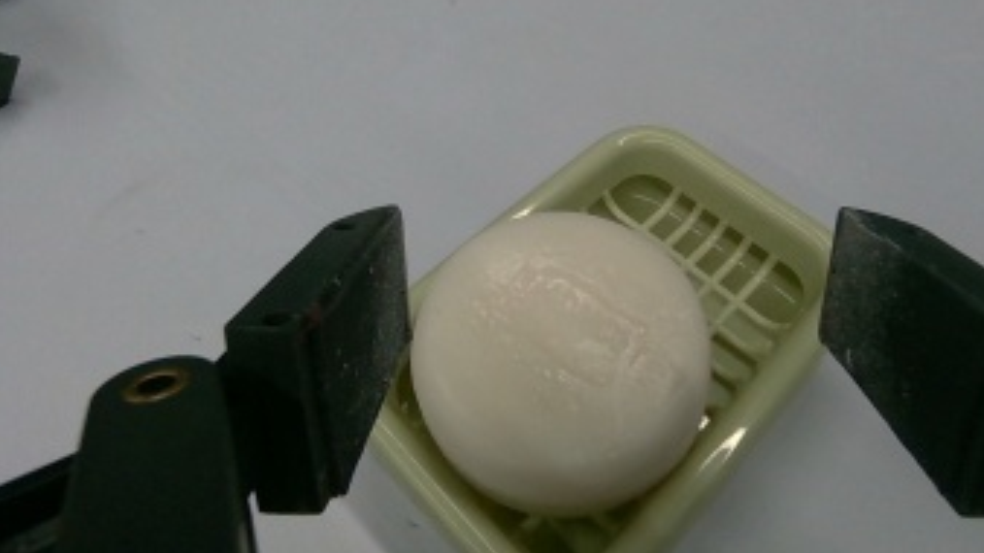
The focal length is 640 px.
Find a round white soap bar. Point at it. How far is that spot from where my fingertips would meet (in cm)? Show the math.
Where the fingertips would meet: at (613, 263), depth ~ 11.2 cm
Round white soap bar: at (563, 347), depth ~ 13.1 cm
Ahead = object depth - fingertip depth = 13.1 - 11.2 = 1.9 cm
Right of the fingertips ~ -0.9 cm
Down from the fingertips ~ 1.9 cm
Total distance = sqrt(ahead**2 + right**2 + down**2) = sqrt(1.9**2 + (-0.9)**2 + 1.9**2) = 2.8 cm
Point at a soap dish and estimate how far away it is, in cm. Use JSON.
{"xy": [746, 245], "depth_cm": 18.3}
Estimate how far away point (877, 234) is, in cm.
8.8
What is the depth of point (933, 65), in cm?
25.6
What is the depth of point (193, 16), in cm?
27.8
